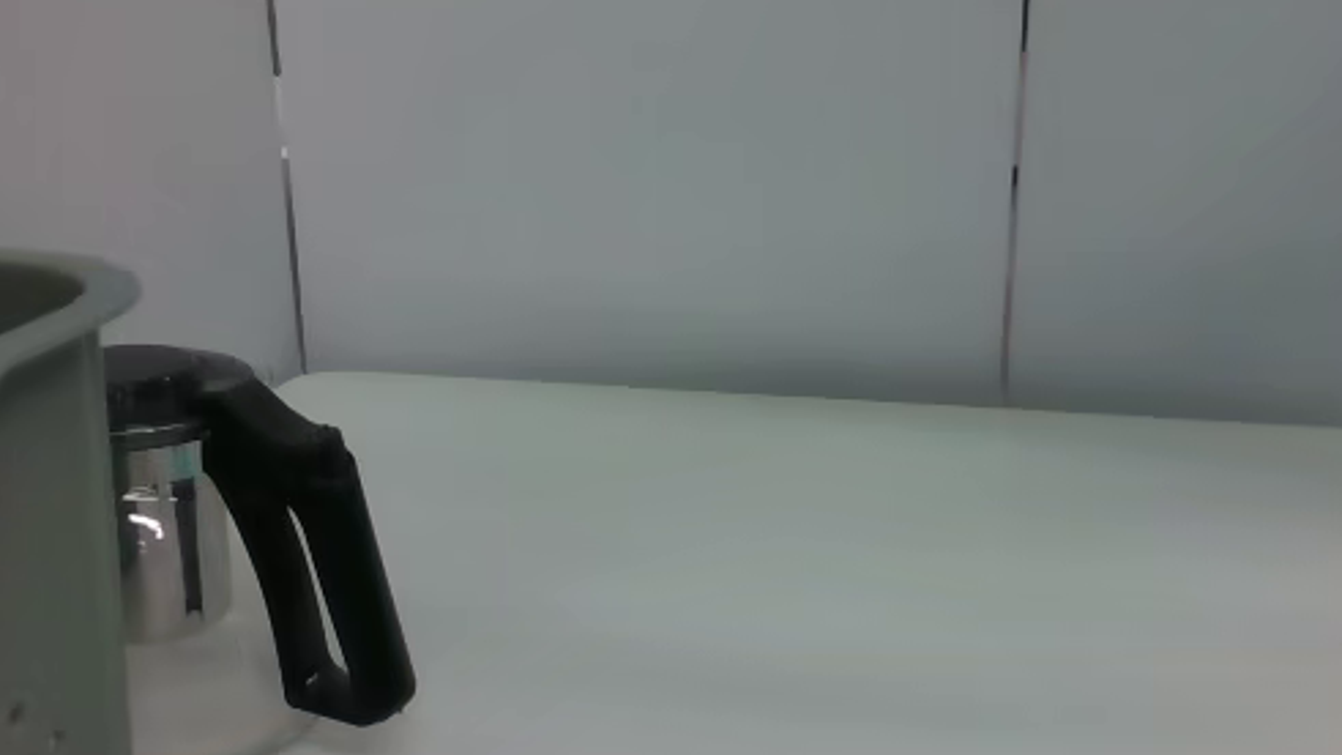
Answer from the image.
The physical length of the black handle comes to roughly 11 cm.
In camera coordinates, the black handle has a depth of 47 cm.
